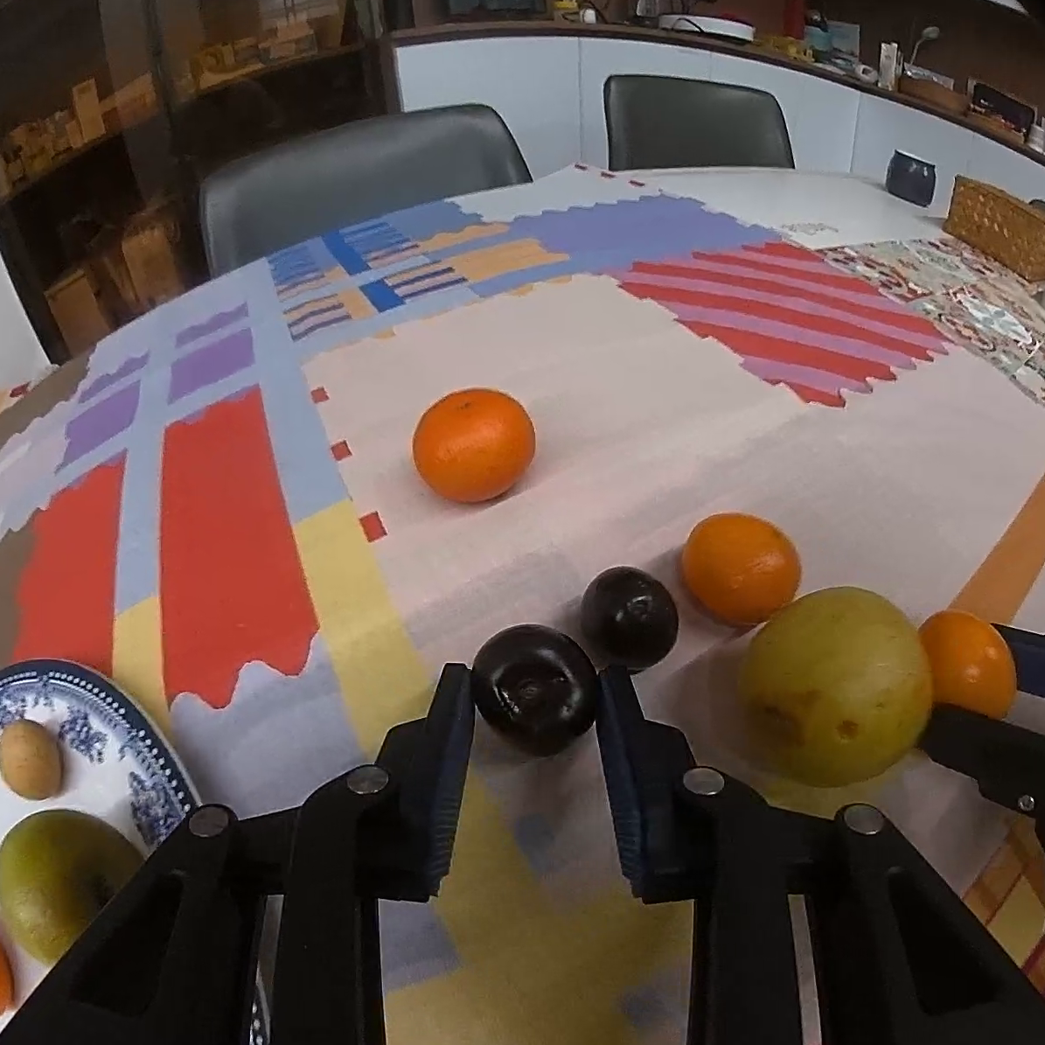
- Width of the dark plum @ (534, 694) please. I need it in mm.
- approximately 27 millimetres
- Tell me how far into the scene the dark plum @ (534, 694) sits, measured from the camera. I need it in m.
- approximately 0.111 metres
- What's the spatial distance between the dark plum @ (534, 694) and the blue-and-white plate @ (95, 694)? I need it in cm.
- approximately 14.4 centimetres
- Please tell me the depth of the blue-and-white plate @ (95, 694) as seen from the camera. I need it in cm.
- approximately 12.6 centimetres
